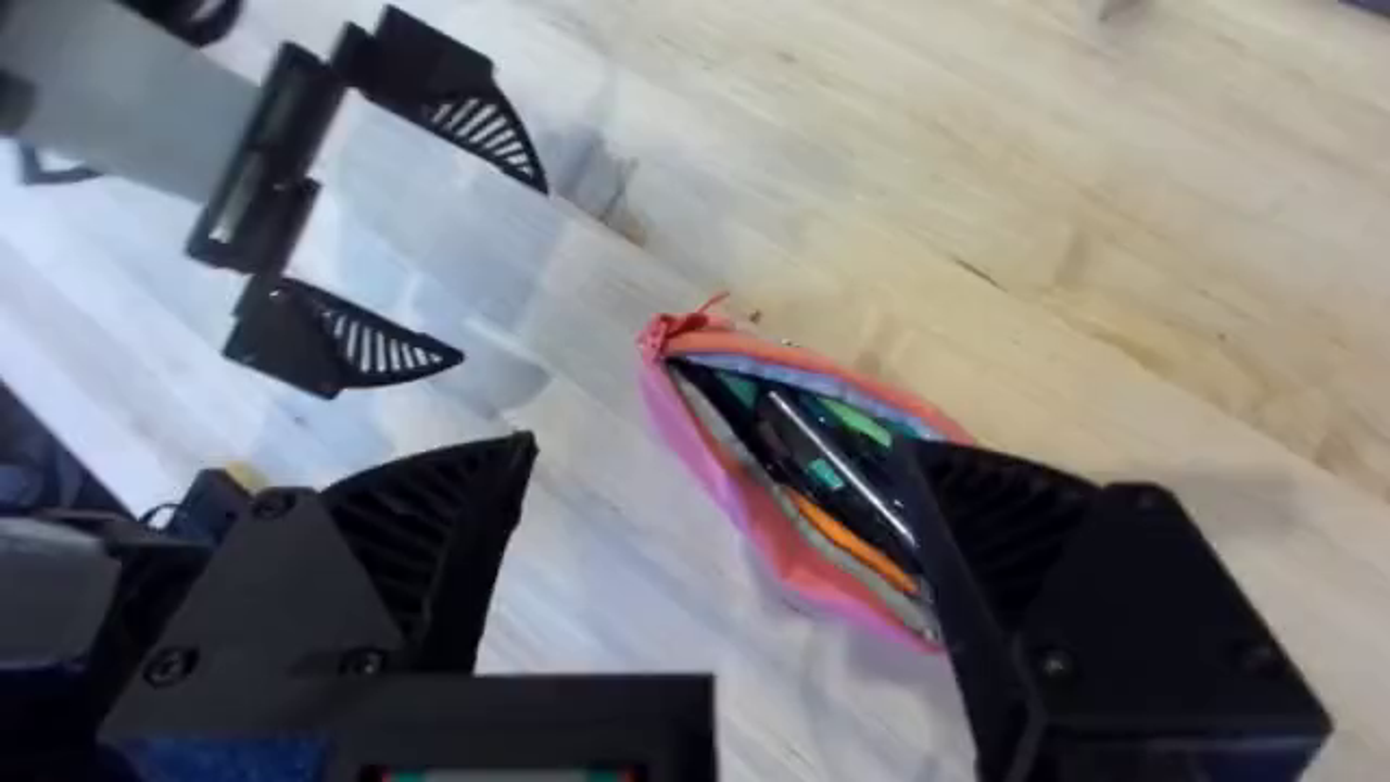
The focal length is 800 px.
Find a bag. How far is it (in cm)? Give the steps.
Location: (717, 372)
Edge pixels: (758, 554), (852, 373)
Apparent size = √((852 − 758)² + (554 − 373)²) = 204 px
Real size ≈ 9.9 cm
Distance from the camera = focal length × real size ÷ apparent size = 800 × 9.9 ÷ 204 = 38.8 cm
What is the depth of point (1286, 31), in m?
0.411
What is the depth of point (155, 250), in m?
0.601
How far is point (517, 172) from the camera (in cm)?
40.1
